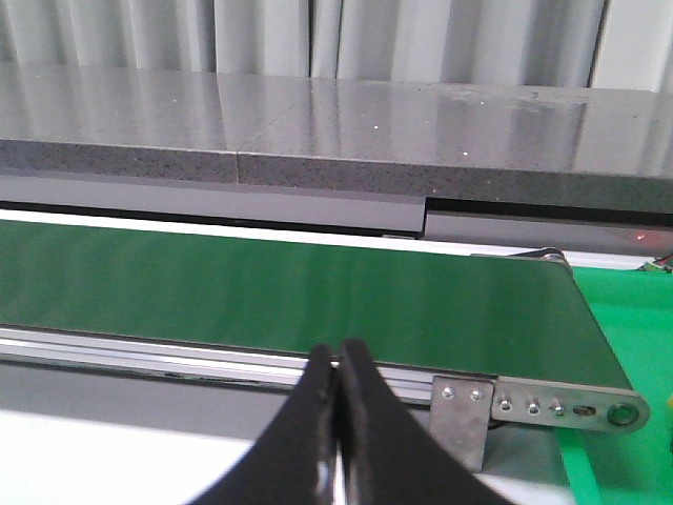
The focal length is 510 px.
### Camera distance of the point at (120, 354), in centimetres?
33.2 cm

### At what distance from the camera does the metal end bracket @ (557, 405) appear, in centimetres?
28.5 cm

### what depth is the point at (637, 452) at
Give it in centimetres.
32.8 cm

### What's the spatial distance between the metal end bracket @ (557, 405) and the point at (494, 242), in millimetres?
346 mm

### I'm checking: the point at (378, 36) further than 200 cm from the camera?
no

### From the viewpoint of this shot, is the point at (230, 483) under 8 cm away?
yes

